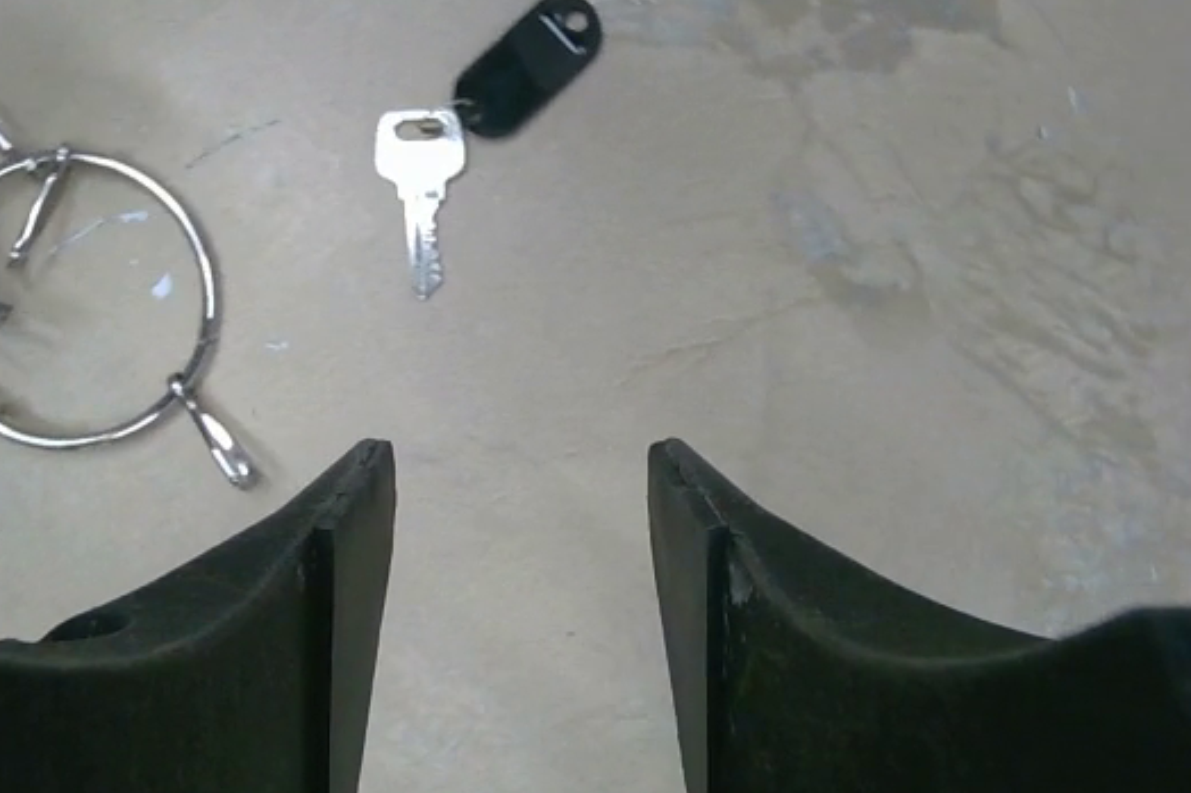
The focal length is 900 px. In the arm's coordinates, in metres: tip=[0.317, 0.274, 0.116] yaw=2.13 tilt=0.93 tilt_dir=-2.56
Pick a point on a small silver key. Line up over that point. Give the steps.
Small silver key: pixel (417, 144)
Where the gripper would land: (531, 431)
Gap right in the picture ≈ -0.032 m
Gap up in the picture ≈ 0.080 m
Picture right, in the arm's axes = (cos(yaw), sin(yaw)) = (cos(2.13), sin(2.13)) = (-0.531, 0.848)
Picture up, in the arm's axes = (-sin(yaw), cos(yaw)) = (-0.848, -0.531)
Move = gap right · picture right + gap up · picture up = -0.032 · (-0.531, 0.848) + 0.080 · (-0.848, -0.531) = (-0.051, -0.070) m
Goal = tip + move = (0.317, 0.274) + (-0.051, -0.070) = (0.266, 0.204) m
Length of the move = √((-0.051)² + (-0.070)²) = 0.087 m
Lined up already (within 0.02 m)? 0.087 ≥ 0.02, so no
